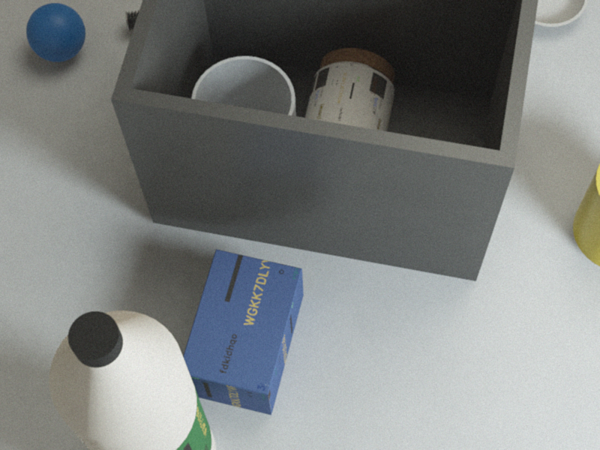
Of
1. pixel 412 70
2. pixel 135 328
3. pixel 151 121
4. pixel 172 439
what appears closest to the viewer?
pixel 135 328

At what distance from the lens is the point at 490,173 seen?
80.2cm

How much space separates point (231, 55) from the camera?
1085 mm

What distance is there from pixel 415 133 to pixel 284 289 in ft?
0.744

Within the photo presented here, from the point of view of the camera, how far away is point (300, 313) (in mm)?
978

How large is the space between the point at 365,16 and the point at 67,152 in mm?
312

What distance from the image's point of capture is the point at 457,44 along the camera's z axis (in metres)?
0.990

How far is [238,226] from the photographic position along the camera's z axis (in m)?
0.985

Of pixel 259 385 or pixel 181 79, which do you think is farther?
pixel 181 79

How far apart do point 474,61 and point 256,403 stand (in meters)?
0.369

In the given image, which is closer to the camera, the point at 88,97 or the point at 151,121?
the point at 151,121

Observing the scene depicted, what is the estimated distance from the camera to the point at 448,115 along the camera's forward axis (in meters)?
1.055

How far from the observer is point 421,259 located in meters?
0.967

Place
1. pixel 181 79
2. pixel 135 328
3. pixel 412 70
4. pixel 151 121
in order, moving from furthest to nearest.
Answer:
pixel 412 70
pixel 181 79
pixel 151 121
pixel 135 328

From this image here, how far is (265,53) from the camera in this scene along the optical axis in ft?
3.508

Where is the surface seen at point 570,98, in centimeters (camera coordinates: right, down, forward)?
(26.1, -12.2, 106.3)

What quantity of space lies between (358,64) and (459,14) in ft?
0.334

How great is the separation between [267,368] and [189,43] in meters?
0.302

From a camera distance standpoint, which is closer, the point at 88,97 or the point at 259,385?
the point at 259,385

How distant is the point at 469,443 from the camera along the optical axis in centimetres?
92.7

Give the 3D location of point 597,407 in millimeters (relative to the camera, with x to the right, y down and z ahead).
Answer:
(253, 155, 937)

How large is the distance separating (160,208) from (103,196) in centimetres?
7.5

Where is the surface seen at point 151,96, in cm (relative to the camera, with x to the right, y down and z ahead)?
(-11.1, -9.6, 81.8)
